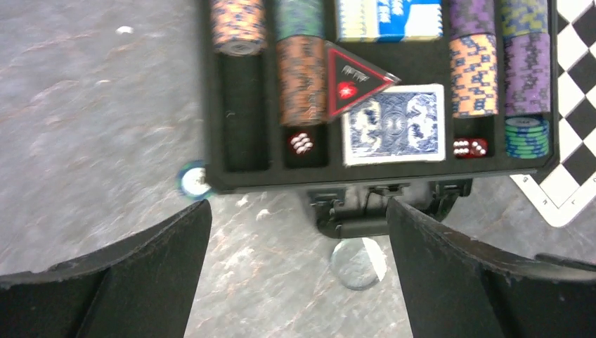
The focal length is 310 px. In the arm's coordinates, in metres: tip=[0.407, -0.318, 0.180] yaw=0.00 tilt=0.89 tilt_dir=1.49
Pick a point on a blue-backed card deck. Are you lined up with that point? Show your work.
Blue-backed card deck: pixel (393, 123)
Going straight down, the gripper lands at: (287, 192)
Error right in the picture ≈ 0.093 m
Error up in the picture ≈ 0.058 m
Picture right, in the arm's axes = (cos(yaw), sin(yaw)) = (cos(0.00), sin(0.00)) = (1.000, 0.000)
Picture up, in the arm's axes = (-sin(yaw), cos(yaw)) = (0.000, 1.000)
Move = error right × picture right + error up × picture up = 0.093 × (1.000, 0.000) + 0.058 × (0.000, 1.000) = (0.093, 0.058) m
Target = tip + move = (0.407, -0.318) + (0.093, 0.058) = (0.500, -0.260) m
Length of the move = √(0.093² + 0.058²) = 0.110 m
Lined up (within 0.02 m)? 0.110 ≥ 0.02, so no
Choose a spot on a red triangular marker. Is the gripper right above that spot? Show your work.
Red triangular marker: pixel (356, 79)
Going straight down, the gripper lands at: (287, 192)
Error right in the picture ≈ 0.058 m
Error up in the picture ≈ 0.094 m
Picture right, in the arm's axes = (cos(yaw), sin(yaw)) = (cos(0.00), sin(0.00)) = (1.000, 0.000)
Picture up, in the arm's axes = (-sin(yaw), cos(yaw)) = (0.000, 1.000)
Move = error right × picture right + error up × picture up = 0.058 × (1.000, 0.000) + 0.094 × (0.000, 1.000) = (0.058, 0.094) m
Target = tip + move = (0.407, -0.318) + (0.058, 0.094) = (0.465, -0.224) m
Length of the move = √(0.058² + 0.094²) = 0.110 m
Lined up (within 0.02 m)? 0.110 ≥ 0.02, so no
